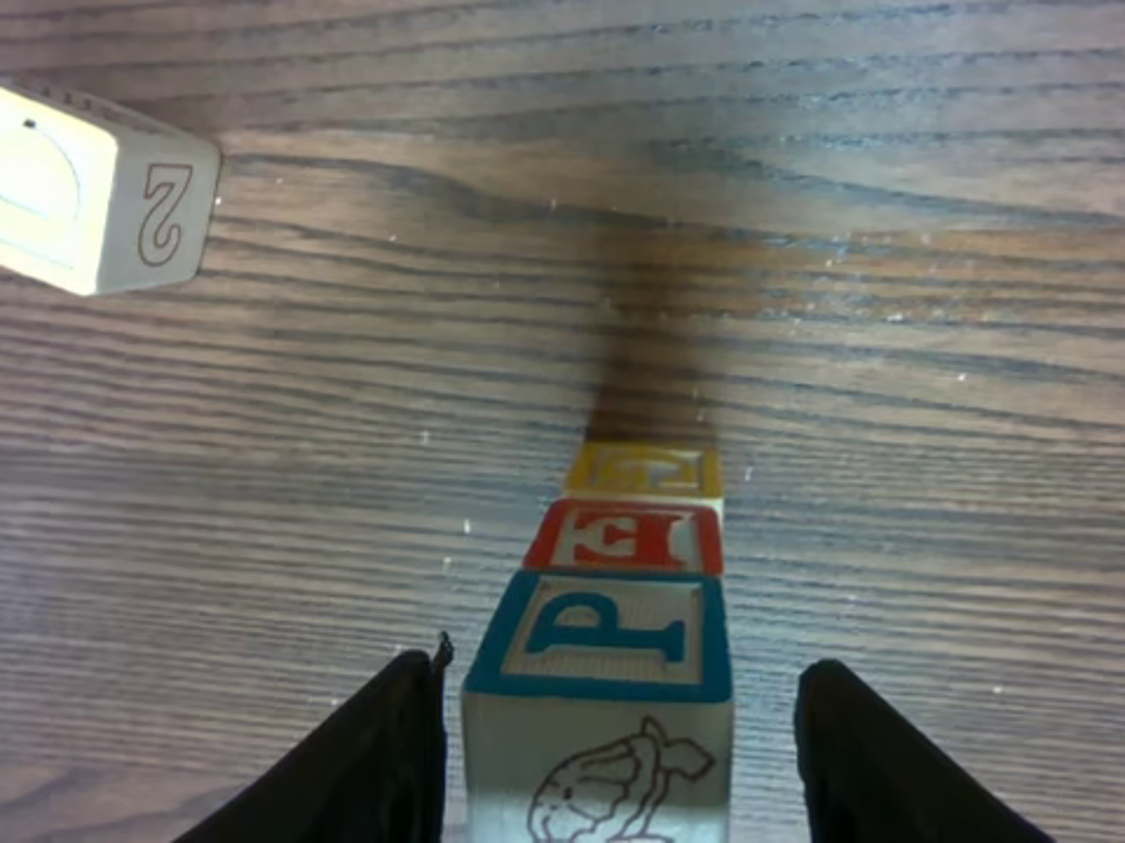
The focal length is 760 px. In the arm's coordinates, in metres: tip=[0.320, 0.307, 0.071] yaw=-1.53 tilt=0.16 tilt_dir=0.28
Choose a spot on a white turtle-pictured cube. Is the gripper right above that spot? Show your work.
White turtle-pictured cube: pixel (596, 682)
Where the gripper would land: (638, 696)
Error right in the image ~ -0.005 m
Error up in the image ~ 0.009 m
Image right, in the arm's axes = (cos(yaw), sin(yaw)) = (cos(-1.53), sin(-1.53)) = (0.041, -0.999)
Image up, in the arm's axes = (-sin(yaw), cos(yaw)) = (0.999, 0.041)
Move = error right * image right + error up * image up = -0.005 * (0.041, -0.999) + 0.009 * (0.999, 0.041) = (0.009, 0.005) m
Target = tip + move = (0.320, 0.307) + (0.009, 0.005) = (0.329, 0.312) m
Length of the move = sqrt(0.009**2 + 0.005**2) = 0.010 m
Lined up (within 0.02 m)? 0.010 < 0.02, so yes
